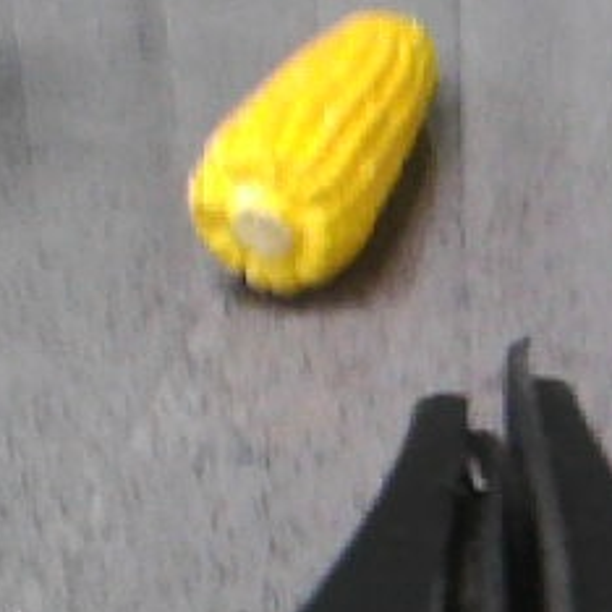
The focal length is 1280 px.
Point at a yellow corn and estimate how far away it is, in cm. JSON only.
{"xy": [299, 171], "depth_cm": 34.6}
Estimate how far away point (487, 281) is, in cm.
37.2
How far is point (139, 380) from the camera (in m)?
0.327
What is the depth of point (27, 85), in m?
0.524
